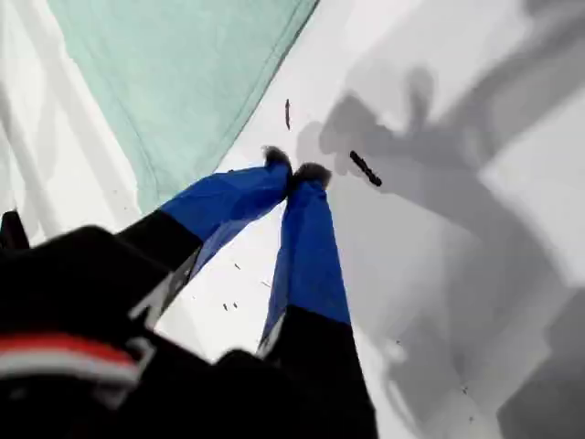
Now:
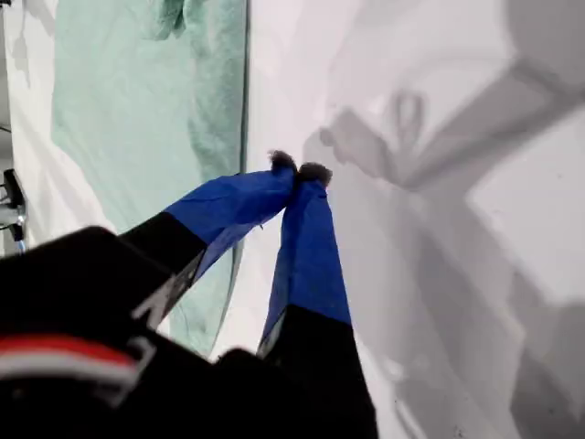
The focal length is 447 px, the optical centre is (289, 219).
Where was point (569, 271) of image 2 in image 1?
out of view
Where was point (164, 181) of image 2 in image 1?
[156, 32]
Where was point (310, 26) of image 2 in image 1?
out of view
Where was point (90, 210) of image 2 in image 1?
[49, 38]
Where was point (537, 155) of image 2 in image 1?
out of view
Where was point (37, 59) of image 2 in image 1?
out of view
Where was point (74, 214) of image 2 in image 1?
[27, 36]
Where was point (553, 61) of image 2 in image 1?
out of view
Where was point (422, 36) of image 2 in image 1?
out of view
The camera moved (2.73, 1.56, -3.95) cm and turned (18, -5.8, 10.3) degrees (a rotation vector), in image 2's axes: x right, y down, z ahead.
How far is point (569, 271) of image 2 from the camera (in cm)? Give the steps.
Same point in image 1: out of view, so can't triangulate
Depth ≈ 12.3 cm
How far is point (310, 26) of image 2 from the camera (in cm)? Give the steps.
Same point in image 1: out of view, so can't triangulate
Depth ≈ 15.9 cm
